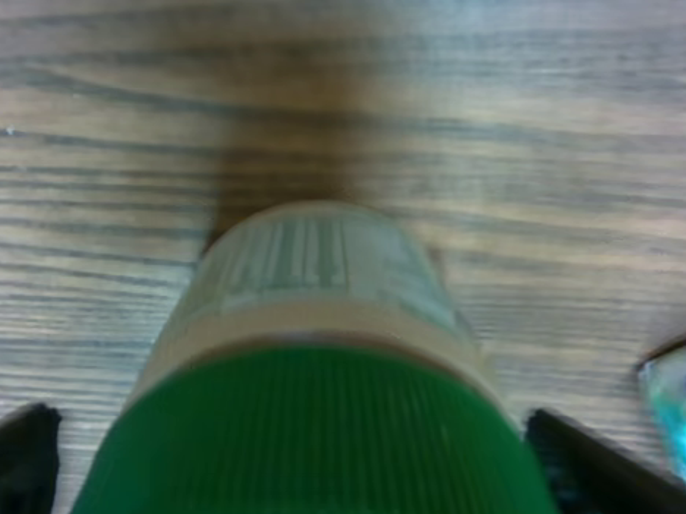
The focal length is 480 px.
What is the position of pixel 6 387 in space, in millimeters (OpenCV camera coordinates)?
(-101, 39, 134)

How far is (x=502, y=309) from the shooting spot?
5.15 inches

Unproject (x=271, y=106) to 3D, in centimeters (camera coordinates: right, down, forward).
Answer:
(-1.6, -3.4, 10.6)

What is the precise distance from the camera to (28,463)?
8.0 centimetres

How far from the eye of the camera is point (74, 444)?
0.14 m

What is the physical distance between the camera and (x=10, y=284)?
12.1 centimetres

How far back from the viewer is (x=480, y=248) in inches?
4.85

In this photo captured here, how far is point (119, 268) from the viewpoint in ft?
0.40

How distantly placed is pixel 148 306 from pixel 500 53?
0.11 m

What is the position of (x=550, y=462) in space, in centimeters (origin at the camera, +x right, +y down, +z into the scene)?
(3.7, 3.7, 8.8)

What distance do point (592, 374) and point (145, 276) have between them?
12.8 cm

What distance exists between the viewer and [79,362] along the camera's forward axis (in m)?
0.13

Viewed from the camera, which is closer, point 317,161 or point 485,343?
point 317,161

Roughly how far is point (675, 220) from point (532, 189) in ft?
0.12

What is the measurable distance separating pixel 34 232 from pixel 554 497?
0.13 metres

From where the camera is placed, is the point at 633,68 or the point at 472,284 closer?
the point at 633,68

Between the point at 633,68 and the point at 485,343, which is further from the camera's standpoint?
the point at 485,343

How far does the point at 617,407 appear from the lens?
0.482ft

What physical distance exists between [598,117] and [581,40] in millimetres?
18

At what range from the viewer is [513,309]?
0.13m

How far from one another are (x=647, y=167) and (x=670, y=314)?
4.3 centimetres
